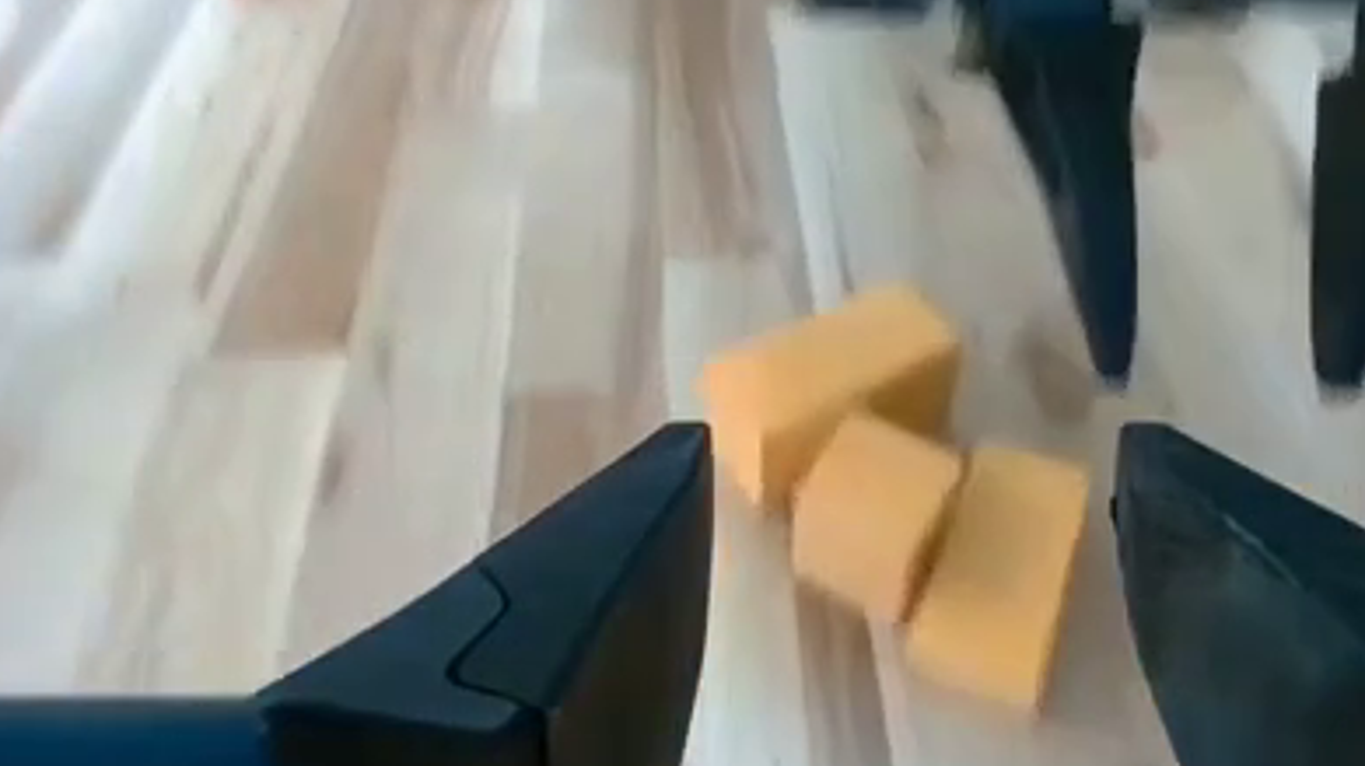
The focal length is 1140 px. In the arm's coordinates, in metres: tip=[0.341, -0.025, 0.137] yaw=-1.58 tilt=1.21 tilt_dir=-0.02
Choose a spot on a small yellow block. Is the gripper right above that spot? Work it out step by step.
Small yellow block: pixel (880, 480)
Going straight down, the gripper lands: below the image
Error right in the image ≈ 0.005 m
Error up in the image ≈ 0.092 m
Image right, in the arm's axes = (cos(yaw), sin(yaw)) = (cos(-1.58), sin(-1.58)) = (-0.009, -1.000)
Image up, in the arm's axes = (-sin(yaw), cos(yaw)) = (1.000, -0.009)
Move = error right * image right + error up * image up = 0.005 * (-0.009, -1.000) + 0.092 * (1.000, -0.009) = (0.092, -0.006) m
Target = tip + move = (0.341, -0.025) + (0.092, -0.006) = (0.433, -0.031) m
Length of the move = sqrt(0.092^2 + (-0.006)^2) = 0.092 m
Lined up (within 0.02 m)? 0.092 >= 0.02, so no
